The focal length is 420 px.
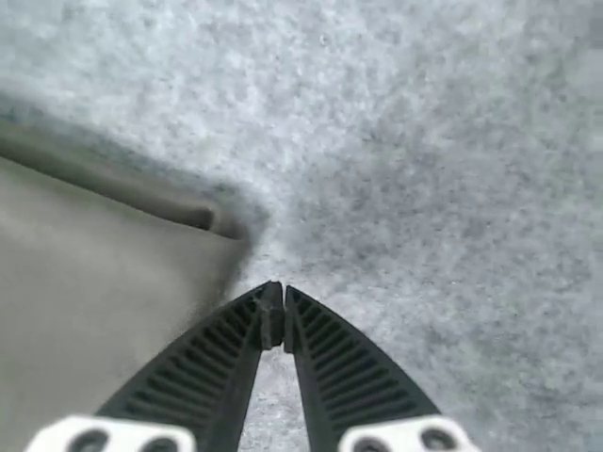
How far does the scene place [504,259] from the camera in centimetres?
13.4

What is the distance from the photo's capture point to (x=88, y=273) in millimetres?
134

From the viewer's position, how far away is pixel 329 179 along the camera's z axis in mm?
125

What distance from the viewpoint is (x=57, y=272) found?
134mm

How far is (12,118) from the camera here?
118mm

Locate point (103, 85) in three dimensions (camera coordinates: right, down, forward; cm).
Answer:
(-5.6, -3.8, 11.5)

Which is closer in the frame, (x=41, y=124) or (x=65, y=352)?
(x=41, y=124)

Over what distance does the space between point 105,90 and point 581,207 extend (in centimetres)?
14.1

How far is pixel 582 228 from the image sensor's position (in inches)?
5.11

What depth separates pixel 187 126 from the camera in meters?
0.119

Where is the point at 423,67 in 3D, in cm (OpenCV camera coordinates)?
(3.0, -4.2, 11.3)

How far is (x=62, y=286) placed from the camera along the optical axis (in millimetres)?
134

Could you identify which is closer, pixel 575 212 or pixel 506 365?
pixel 575 212

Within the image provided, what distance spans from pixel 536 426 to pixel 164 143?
0.539 ft

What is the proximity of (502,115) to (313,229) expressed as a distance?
2.45 inches

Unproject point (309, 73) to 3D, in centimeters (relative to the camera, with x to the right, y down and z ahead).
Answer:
(0.0, -4.1, 11.3)

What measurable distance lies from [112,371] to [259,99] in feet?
0.343

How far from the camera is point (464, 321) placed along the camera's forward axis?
0.143 metres

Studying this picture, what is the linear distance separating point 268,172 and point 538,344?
10.8cm

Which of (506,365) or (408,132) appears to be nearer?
(408,132)
